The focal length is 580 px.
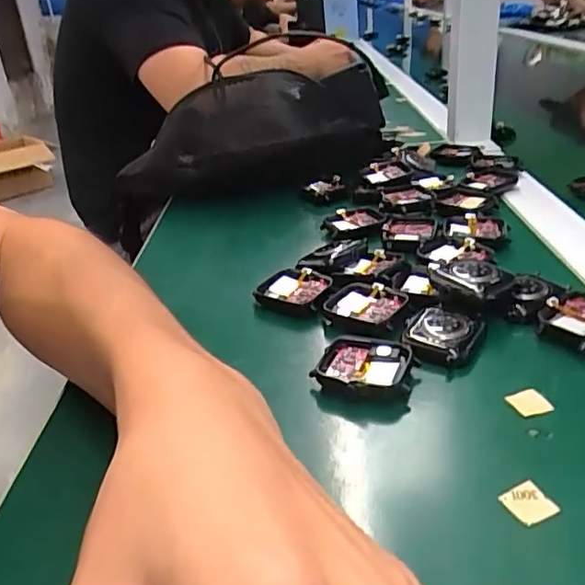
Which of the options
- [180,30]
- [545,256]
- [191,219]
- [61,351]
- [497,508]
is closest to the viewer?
[497,508]

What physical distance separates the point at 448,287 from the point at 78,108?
92.8 centimetres

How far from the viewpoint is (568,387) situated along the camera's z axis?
10.67 inches

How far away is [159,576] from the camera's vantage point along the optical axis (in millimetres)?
133

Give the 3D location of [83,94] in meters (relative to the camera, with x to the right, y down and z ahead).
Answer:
(-0.367, -0.347, 1.021)

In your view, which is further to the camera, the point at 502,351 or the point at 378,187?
the point at 378,187

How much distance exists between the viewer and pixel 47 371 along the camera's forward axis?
1.850m

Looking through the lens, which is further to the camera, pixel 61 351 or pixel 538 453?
pixel 61 351

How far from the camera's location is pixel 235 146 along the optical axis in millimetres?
518

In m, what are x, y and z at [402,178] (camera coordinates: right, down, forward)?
(0.095, -0.098, 0.503)

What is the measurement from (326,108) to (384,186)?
0.663 ft

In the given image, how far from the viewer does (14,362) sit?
1881 mm

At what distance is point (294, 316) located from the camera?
345 mm

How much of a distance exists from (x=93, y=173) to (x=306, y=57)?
0.463m

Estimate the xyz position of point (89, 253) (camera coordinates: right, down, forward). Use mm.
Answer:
(-111, -21, 320)

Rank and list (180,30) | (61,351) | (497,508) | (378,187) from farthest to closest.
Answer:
(180,30) > (378,187) > (61,351) > (497,508)

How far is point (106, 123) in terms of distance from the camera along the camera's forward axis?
40.41 inches

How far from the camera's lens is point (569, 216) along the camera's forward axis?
47.5cm

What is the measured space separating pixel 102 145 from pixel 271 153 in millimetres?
666

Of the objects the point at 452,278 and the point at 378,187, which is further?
the point at 378,187

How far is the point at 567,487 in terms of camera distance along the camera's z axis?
221mm

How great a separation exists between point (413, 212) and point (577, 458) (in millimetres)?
245

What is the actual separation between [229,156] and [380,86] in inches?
8.46
